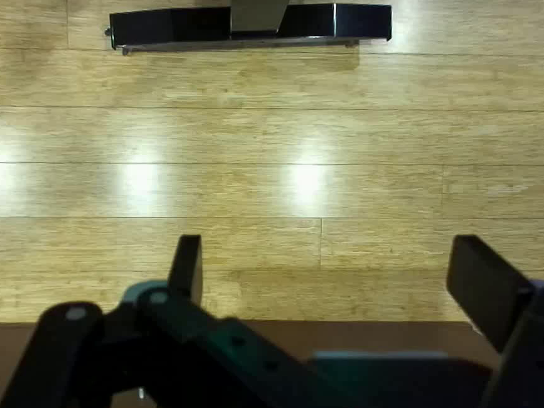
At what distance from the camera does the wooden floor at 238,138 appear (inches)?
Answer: The depth is 13.8 in.
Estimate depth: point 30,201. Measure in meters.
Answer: Around 0.342 m.
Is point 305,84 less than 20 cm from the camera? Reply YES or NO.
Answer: NO
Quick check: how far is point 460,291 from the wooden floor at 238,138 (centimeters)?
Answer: 22.6 cm
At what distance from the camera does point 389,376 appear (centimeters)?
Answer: It's 9.3 cm away.
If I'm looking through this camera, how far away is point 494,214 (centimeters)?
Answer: Depth: 37.0 cm.
